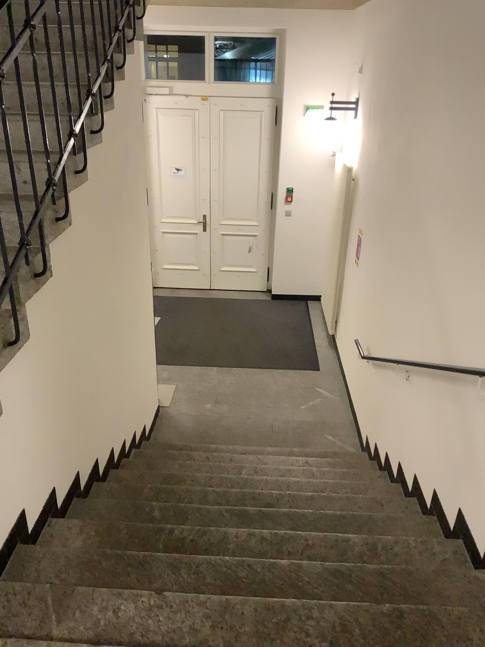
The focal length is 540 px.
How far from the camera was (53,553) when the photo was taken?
85.5 inches

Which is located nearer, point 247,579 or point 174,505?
point 247,579

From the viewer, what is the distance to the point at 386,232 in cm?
413

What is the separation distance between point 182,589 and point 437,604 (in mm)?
907

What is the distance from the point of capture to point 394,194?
12.9ft

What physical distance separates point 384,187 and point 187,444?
261 cm

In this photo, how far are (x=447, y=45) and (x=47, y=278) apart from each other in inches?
94.8

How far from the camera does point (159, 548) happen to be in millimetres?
2248

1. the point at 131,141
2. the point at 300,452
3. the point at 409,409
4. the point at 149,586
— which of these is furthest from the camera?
the point at 300,452

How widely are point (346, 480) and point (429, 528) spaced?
0.94 m

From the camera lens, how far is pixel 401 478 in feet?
11.3

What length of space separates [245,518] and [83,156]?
196 cm

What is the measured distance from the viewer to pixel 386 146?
418 cm

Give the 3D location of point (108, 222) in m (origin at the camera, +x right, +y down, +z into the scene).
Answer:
(-0.81, -0.58, 3.28)

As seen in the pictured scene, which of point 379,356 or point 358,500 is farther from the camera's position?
point 379,356

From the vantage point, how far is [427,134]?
322 cm

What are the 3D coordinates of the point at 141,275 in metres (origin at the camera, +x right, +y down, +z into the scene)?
(-0.81, -0.33, 4.35)

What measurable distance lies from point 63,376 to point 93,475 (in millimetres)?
913

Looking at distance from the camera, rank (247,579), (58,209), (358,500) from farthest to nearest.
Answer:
(358,500)
(58,209)
(247,579)

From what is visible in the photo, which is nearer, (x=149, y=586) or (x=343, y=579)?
(x=149, y=586)

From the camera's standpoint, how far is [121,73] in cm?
344

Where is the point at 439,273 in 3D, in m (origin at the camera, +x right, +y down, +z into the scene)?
(1.07, -0.23, 2.90)

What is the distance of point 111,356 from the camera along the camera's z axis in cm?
352
